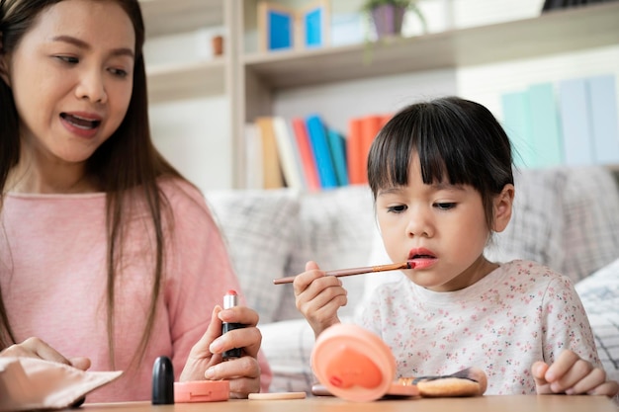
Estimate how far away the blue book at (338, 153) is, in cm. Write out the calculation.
Edge pixels: (335, 129), (344, 186)
True span ≈ 21.6 cm
Span in pixels = sqrt((344 - 335)^2 + (186 - 129)^2) = 58 px
Focal length ≈ 750 px
Depth = focal length * true span / span in pixels = 750 * 21.6 / 58 = 279.3 cm
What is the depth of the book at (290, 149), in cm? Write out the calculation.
Edge pixels: (278, 116), (298, 190)
True span ≈ 29.1 cm
Span in pixels = sqrt((298 - 278)^2 + (190 - 116)^2) = 77 px
Depth = focal length * true span / span in pixels = 750 * 29.1 / 77 = 283.4 cm
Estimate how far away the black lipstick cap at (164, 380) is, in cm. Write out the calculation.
Edge pixels: (163, 355), (163, 404)
True span ≈ 5.0 cm
Span in pixels = 404 - 355 = 49 px
Depth = focal length * true span / span in pixels = 750 * 5.0 / 49 = 76.5 cm
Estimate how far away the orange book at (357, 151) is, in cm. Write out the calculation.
Edge pixels: (352, 119), (358, 184)
True span ≈ 24.3 cm
Span in pixels = sqrt((358 - 352)^2 + (184 - 119)^2) = 65 px
Depth = focal length * true span / span in pixels = 750 * 24.3 / 65 = 280.4 cm
